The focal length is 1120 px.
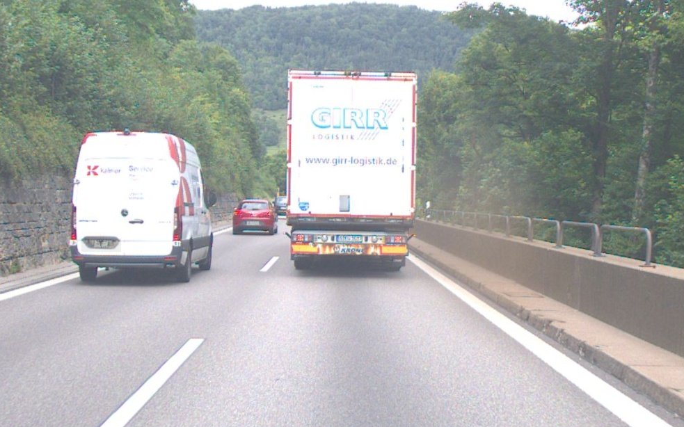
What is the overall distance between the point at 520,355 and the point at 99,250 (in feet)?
30.4

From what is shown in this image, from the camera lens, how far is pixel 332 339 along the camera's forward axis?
12.3m

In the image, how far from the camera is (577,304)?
1523cm

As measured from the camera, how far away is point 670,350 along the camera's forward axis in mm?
10749

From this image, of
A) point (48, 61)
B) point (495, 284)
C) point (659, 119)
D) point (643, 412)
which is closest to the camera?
point (643, 412)

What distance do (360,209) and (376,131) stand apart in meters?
1.45

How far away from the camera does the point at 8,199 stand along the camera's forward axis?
21823 mm

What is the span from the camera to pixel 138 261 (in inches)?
727

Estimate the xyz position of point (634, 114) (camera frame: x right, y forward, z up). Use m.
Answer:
(10.48, 40.14, 3.40)

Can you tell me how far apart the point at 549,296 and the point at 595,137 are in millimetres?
25791

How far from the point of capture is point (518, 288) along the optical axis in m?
17.9

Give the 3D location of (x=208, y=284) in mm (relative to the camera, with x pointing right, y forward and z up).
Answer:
(-2339, 19727, -1195)

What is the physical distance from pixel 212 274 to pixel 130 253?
163 inches

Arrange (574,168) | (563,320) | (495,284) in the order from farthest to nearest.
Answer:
(574,168), (495,284), (563,320)

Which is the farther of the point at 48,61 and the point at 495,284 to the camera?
the point at 48,61

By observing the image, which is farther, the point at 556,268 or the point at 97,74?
the point at 97,74

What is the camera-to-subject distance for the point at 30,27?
82.2 ft

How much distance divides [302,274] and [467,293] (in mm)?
5172

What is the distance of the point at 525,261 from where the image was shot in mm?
19337

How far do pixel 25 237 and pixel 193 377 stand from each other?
13.8 meters

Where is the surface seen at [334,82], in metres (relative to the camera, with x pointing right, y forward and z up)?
(-0.15, 21.48, 2.39)

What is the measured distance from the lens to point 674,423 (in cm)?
771

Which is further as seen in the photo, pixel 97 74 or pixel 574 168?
pixel 574 168
